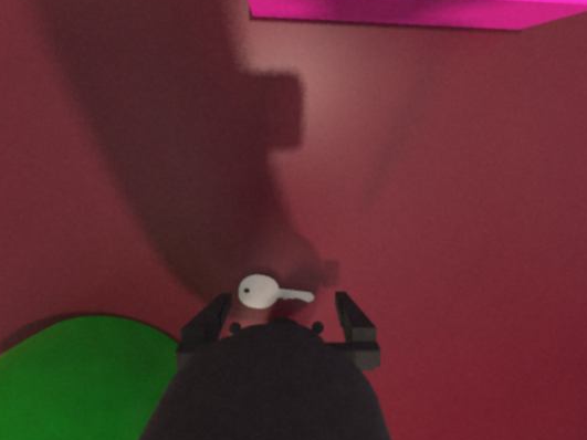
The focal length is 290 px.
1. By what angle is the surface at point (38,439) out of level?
Around 89°.
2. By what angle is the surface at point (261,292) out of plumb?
Around 90°.
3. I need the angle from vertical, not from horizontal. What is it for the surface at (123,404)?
Around 7°.
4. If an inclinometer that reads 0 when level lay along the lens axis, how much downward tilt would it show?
Around 66°.
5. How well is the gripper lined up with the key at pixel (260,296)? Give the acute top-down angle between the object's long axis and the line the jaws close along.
Around 12°.
